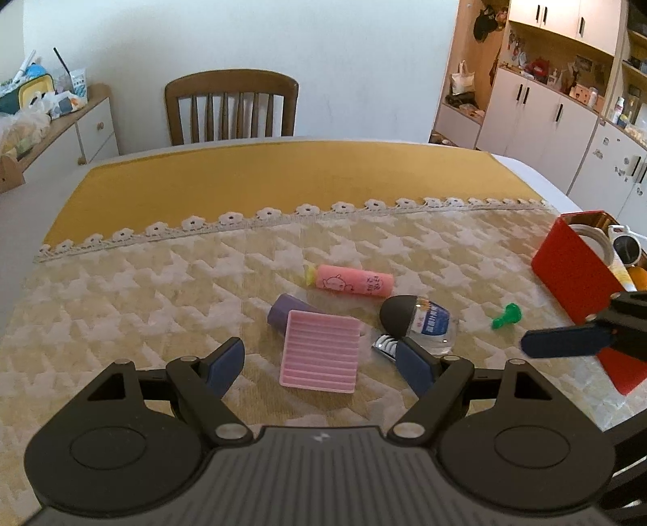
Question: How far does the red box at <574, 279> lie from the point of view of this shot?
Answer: The estimated depth of the red box at <574, 279> from the camera is 208 millimeters.

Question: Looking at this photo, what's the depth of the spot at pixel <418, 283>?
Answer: The estimated depth of the spot at pixel <418, 283> from the camera is 228 millimeters.

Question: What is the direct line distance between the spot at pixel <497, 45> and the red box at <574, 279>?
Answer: Taking depth into account, the spot at pixel <497, 45> and the red box at <574, 279> are 3005 millimeters apart.

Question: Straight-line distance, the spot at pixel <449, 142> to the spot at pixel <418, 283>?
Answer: The actual distance between the spot at pixel <449, 142> and the spot at pixel <418, 283> is close to 2705 millimeters.

